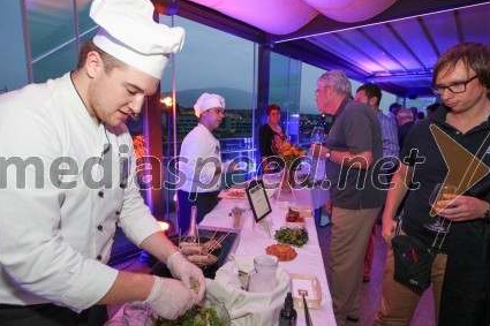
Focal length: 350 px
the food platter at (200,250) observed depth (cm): 150
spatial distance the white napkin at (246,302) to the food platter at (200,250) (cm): 49
